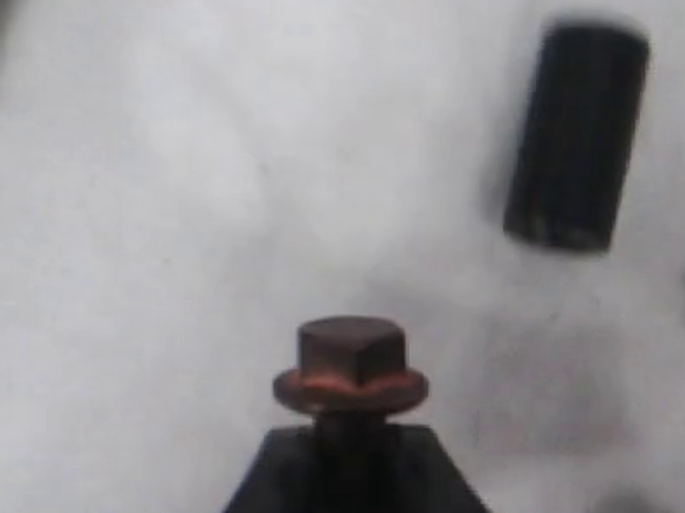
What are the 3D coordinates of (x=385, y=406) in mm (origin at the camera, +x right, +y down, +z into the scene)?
(5, 18, 101)

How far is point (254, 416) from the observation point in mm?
144

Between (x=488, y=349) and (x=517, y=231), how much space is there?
0.069 feet

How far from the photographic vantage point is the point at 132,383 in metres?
0.144

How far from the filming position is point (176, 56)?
14.4 cm

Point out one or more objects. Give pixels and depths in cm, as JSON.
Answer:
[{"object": "rusty orange bolt", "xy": [351, 387], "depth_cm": 10.2}]

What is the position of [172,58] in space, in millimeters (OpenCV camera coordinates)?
(-29, -33, 144)

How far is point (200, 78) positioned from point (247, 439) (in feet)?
0.201

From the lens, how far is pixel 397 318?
0.145m

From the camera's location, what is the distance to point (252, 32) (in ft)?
0.473

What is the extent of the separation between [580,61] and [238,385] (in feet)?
0.249

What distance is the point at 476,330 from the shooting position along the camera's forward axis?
0.476 ft

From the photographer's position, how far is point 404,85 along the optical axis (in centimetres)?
14.5

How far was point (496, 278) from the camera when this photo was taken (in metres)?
0.145

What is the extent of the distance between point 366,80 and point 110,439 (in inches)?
2.91
